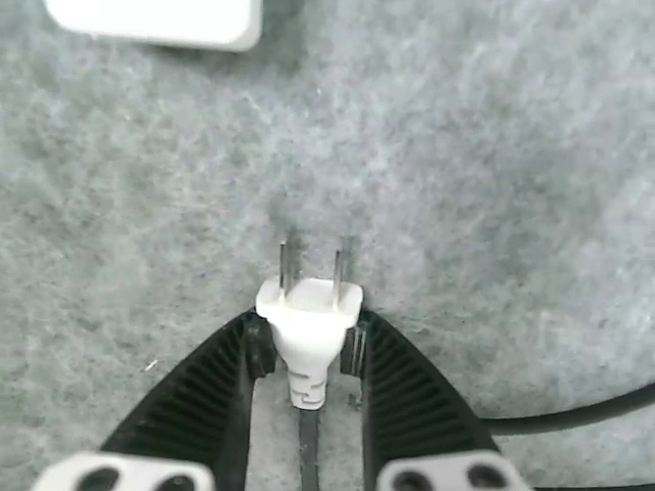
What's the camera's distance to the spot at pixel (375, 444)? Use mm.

Around 81 mm

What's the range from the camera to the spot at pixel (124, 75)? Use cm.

Around 9.2 cm

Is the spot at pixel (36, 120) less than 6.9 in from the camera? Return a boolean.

True

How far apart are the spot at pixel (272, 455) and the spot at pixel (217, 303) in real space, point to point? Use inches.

Around 2.2 in

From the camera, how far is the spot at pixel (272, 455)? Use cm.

Around 14.1 cm

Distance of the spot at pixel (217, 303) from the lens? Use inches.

Around 4.6 in

